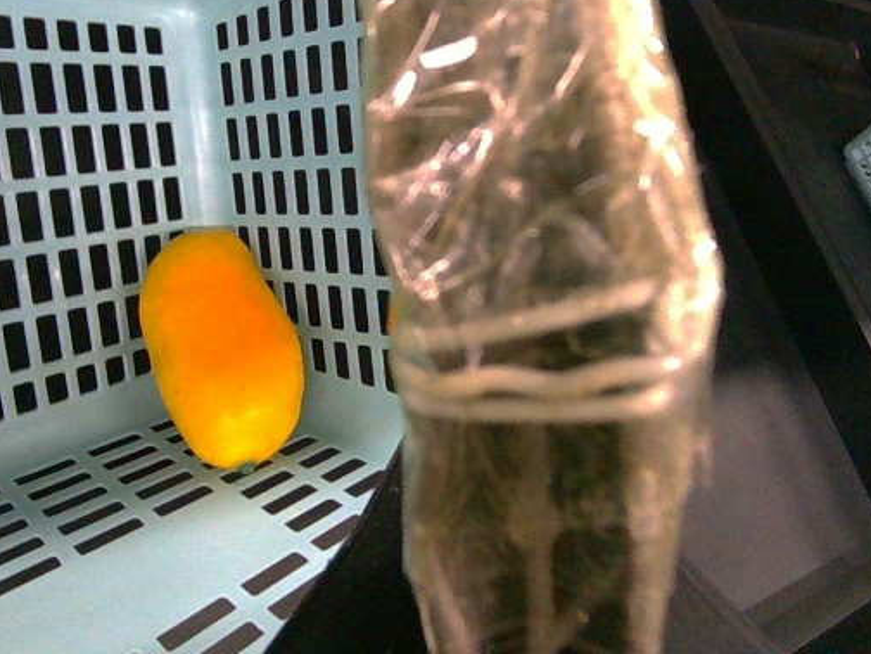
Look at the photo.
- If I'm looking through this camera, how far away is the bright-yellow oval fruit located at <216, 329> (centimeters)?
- The camera is 28.9 centimeters from the bright-yellow oval fruit located at <216, 329>.
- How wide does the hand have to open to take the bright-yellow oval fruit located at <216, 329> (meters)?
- I'd put it at 0.061 meters.
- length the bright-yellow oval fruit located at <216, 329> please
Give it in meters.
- Best guess, 0.109 meters.
